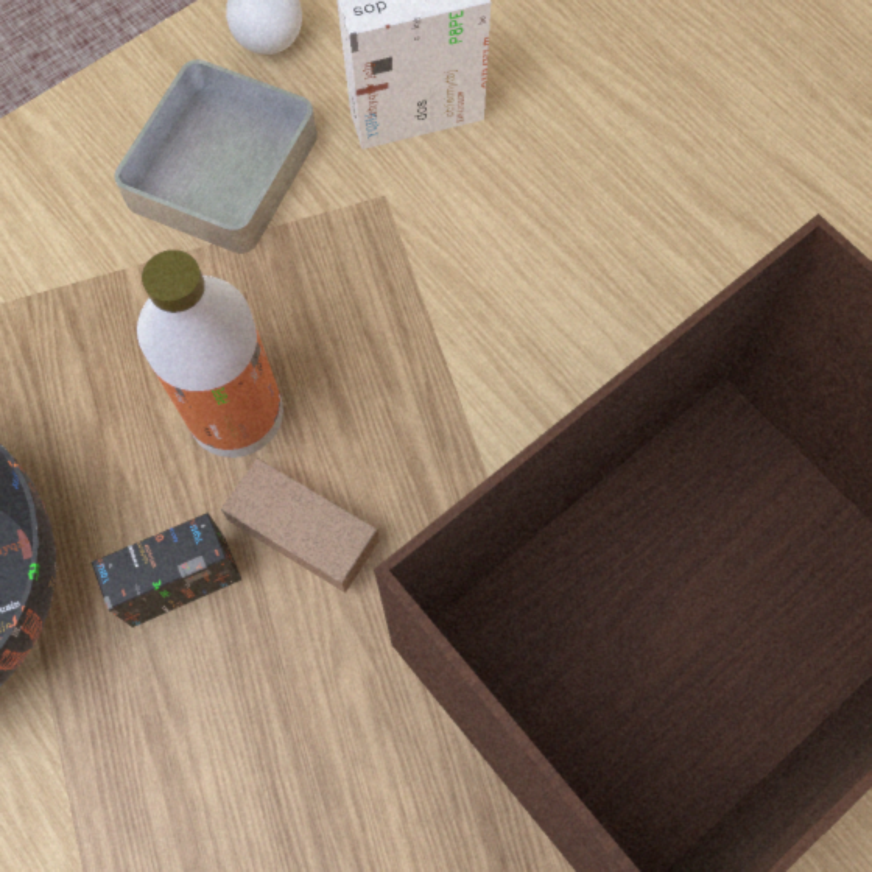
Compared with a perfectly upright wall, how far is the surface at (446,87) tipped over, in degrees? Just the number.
0

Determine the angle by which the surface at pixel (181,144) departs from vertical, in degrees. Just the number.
90

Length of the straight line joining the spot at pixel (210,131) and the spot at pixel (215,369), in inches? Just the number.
11

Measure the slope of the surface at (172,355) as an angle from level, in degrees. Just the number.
63

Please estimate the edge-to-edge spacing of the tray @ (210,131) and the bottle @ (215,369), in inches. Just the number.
4

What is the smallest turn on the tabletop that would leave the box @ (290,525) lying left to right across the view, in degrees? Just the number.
31

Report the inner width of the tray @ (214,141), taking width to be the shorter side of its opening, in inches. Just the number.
4

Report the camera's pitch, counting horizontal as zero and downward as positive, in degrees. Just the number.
69

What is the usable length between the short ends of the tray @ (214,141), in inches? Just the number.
4

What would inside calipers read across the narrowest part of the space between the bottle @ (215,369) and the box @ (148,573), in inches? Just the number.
2

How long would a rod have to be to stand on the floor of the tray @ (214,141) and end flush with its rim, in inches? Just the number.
1

